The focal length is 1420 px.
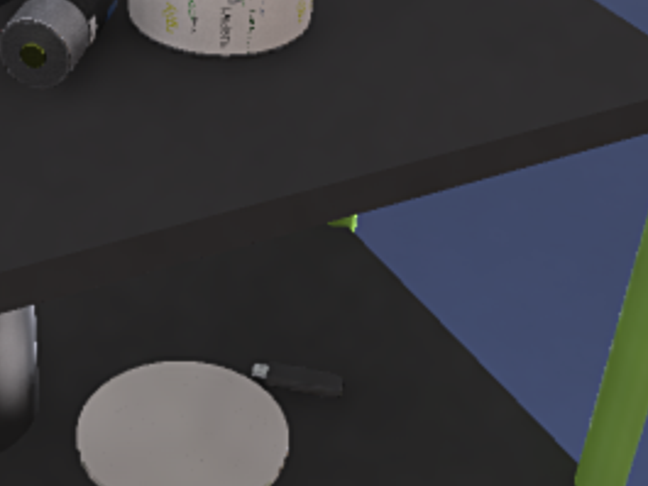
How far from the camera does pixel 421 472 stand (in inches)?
24.61

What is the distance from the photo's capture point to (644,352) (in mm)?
570

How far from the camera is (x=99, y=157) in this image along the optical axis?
0.439 metres

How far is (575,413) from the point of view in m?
2.452

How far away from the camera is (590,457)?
61.2 centimetres

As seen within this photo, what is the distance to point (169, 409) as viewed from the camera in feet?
2.087
